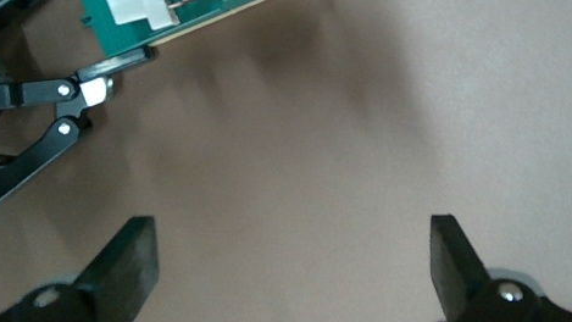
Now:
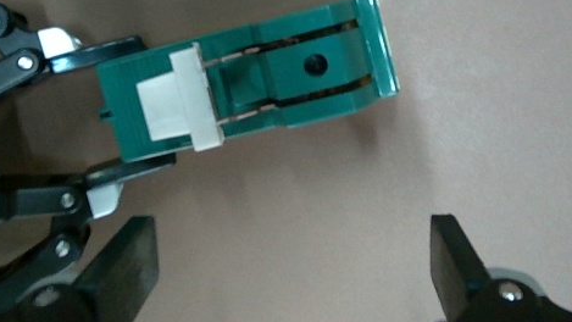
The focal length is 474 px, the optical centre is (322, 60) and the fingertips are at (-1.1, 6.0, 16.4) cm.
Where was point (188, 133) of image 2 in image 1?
[146, 17]
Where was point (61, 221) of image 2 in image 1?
[61, 109]
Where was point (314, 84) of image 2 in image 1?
out of view
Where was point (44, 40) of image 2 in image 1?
out of view
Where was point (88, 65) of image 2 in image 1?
out of view
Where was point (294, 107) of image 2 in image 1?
out of view
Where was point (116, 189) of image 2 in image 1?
[104, 82]
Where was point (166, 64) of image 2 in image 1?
out of view
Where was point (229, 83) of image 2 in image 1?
out of view
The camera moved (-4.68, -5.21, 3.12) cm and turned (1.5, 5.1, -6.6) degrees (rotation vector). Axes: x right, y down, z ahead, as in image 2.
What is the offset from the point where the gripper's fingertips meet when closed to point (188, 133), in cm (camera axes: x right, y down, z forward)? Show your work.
In image 1: (146, 17)
Lens distortion: small
With the camera's turn undone = (146, 17) rotated by (-1.5, -5.1, 6.6) degrees = (103, 5)
Parallax in y = 5 - 133 = -128 px
Pixels from centre = 5 - 60 = -55 px
Depth = (focal length · move down - pixels from centre · move ahead) / parallax = (474 · (-5.21) - (-55) · 3.12) / (-128) = (-2469.54 - (-171.6)) / (-128) = -2297.94 / (-128) = 18.0 cm
Right of the camera = (x - centre x) · depth / focal length = (188 - 322) · 18.0 / 474 = -5.1 cm
Down from the camera = (y - centre y) · depth / focal length = (133 - 60) · 18.0 / 474 = 2.8 cm
From the fingertips = (right, down, depth) - fingertips = (-5.1, 2.8, 18.0) - (-1.1, 6.0, 16.4) = (-4.0, -3.2, 1.6) cm
Would the fingertips close on that exact spot? no
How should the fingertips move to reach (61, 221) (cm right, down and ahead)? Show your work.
In image 1: (61, 109)
Lens distortion: small
With the camera's turn undone = (61, 109) rotated by (-1.5, -5.1, 6.6) degrees = (-3, 90)
Parallax in y = 90 - 221 = -131 px
Pixels from centre = 90 - 60 = 30 px
Depth = (focal length · move down - pixels from centre · move ahead) / parallax = (474 · (-5.21) - 30 · 3.12) / (-131) = (-2469.54 - 93.6) / (-131) = -2563.14 / (-131) = 19.6 cm
Right of the camera ≈ -11.0 cm
Down from the camera ≈ 6.7 cm
From the fingertips = (right, down, depth) - fingertips = (-11.0, 6.7, 19.6) - (-1.1, 6.0, 16.4) = (-9.9, 0.7, 3.2) cm
Would the fingertips close on that exact spot? no
